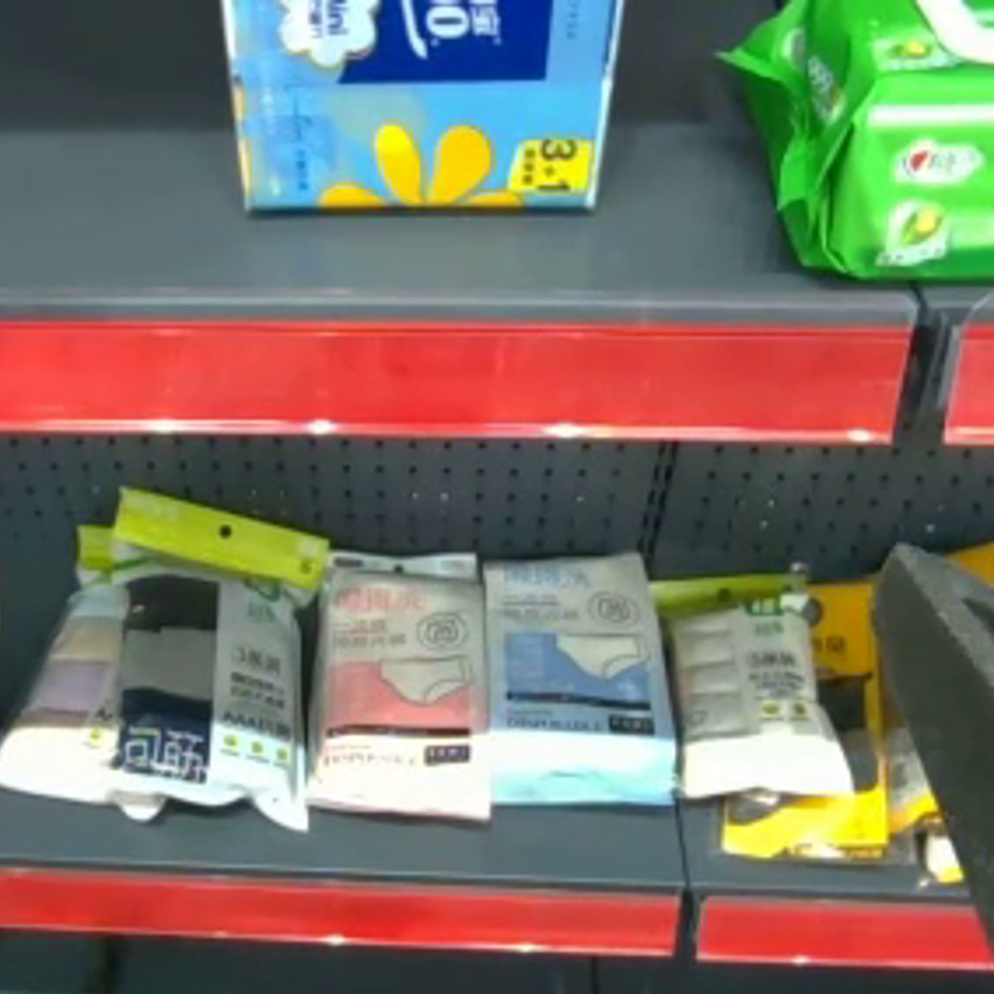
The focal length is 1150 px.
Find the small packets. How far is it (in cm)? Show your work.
Pixel: (397, 684)
Opposite edges: (320, 689), (484, 689)
Apparent size = 484 - 320 = 164 px
Physical size ≈ 11.1 cm
Distance from the camera = focal length * physical size / apparent size = 1150 * 11.1 / 164 = 77.8 cm
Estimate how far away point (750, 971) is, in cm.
111.4
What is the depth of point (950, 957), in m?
0.726
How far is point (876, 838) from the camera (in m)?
0.727
